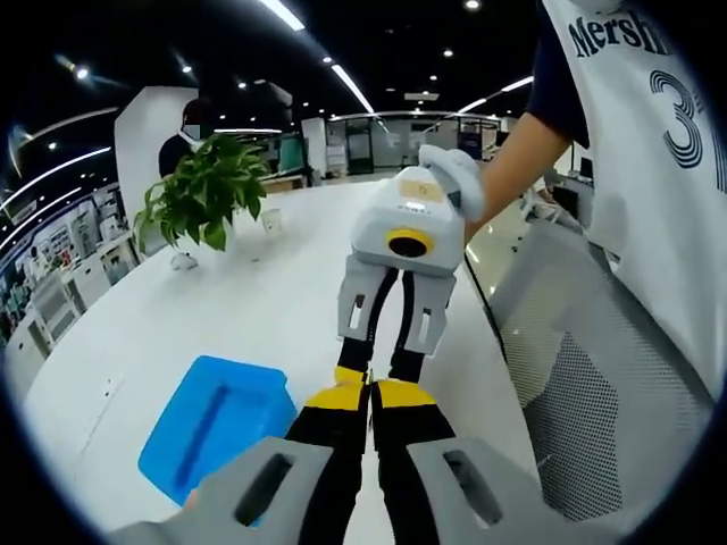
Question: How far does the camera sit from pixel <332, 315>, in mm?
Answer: Approx. 359 millimeters

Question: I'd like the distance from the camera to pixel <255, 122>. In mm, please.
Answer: Approx. 4384 millimeters

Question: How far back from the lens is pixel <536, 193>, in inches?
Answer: Approx. 68 inches

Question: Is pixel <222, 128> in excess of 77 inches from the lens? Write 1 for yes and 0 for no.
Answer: 1

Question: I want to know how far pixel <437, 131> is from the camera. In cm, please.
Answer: Approx. 531 centimeters

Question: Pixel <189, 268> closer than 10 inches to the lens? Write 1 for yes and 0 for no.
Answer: 0

